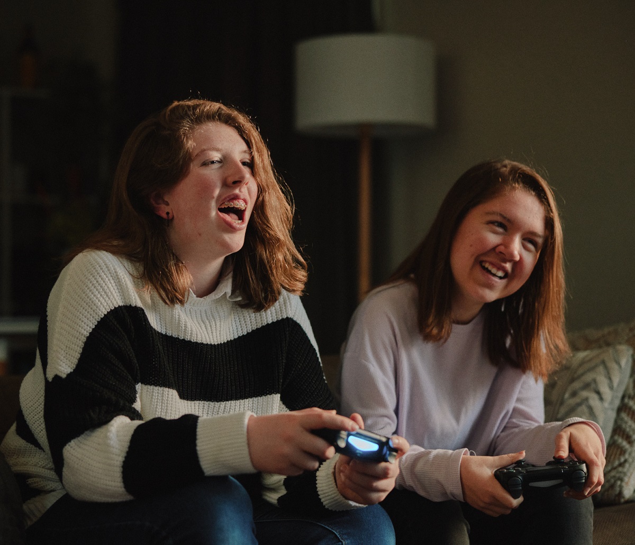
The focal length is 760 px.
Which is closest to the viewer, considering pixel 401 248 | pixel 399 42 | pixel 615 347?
pixel 615 347

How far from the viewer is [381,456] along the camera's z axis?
105cm

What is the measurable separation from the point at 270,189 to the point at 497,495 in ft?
2.17

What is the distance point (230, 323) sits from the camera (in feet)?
4.38

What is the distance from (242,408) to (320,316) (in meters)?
2.08

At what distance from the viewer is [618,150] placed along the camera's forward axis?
223 centimetres

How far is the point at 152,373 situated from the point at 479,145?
6.13 ft

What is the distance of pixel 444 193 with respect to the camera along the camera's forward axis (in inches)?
115

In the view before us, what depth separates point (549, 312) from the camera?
5.09ft

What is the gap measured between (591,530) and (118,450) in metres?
0.81

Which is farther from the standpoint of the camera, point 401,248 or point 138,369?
point 401,248

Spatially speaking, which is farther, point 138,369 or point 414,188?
point 414,188

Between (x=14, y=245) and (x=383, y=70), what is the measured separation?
3081 millimetres

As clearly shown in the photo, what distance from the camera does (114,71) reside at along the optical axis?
445 cm

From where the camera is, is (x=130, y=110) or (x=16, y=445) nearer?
(x=16, y=445)

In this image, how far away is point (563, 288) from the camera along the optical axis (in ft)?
5.16

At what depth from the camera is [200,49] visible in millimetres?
3533

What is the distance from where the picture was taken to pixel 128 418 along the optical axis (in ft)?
3.58

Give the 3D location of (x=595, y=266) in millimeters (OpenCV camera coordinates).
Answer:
(841, -18, 2318)

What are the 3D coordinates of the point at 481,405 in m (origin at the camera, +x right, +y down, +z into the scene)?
(0.33, 0.27, 1.53)

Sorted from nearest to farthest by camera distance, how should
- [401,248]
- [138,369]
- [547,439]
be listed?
1. [138,369]
2. [547,439]
3. [401,248]

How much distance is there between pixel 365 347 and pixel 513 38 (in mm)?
1558

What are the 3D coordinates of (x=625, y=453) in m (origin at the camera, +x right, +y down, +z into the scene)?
(0.64, 0.37, 1.58)
